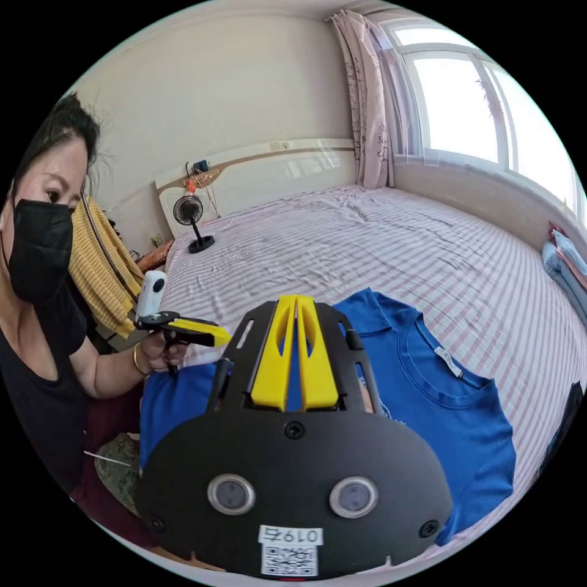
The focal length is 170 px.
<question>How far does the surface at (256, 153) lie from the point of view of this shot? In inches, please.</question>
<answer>About 48.0 inches.</answer>
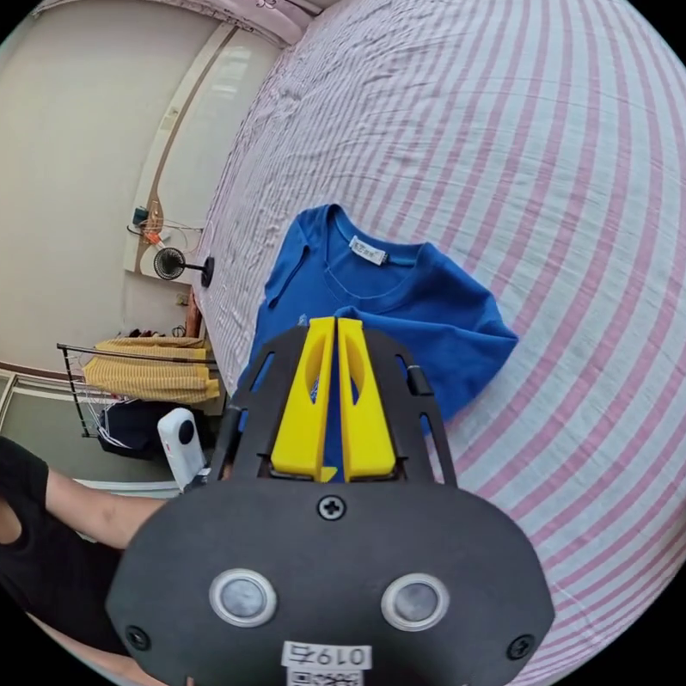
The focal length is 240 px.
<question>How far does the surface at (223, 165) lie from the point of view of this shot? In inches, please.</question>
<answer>About 50.7 inches.</answer>
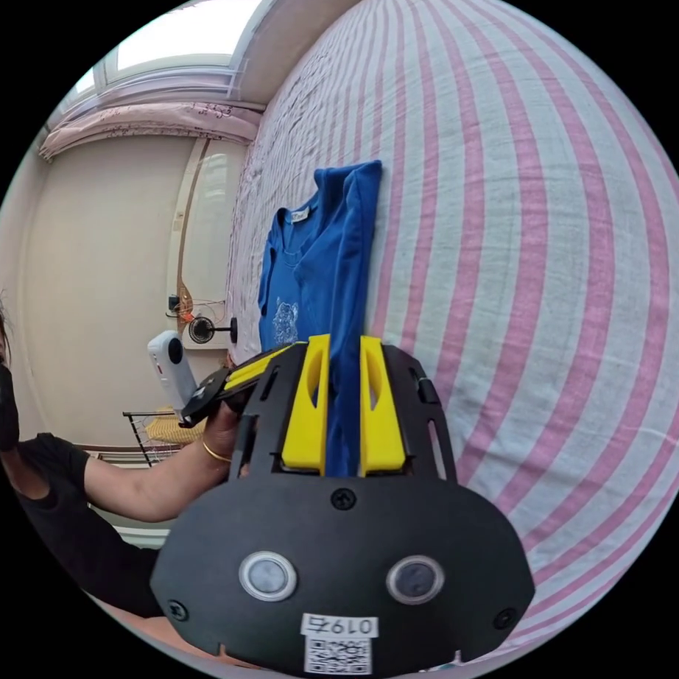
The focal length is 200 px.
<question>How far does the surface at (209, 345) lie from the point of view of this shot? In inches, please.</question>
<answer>About 70.5 inches.</answer>
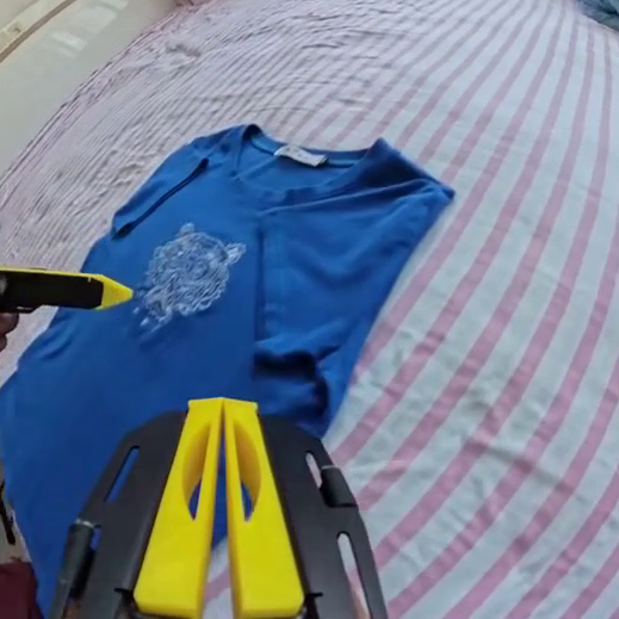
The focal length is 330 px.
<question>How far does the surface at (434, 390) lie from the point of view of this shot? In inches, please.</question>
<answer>About 10.6 inches.</answer>
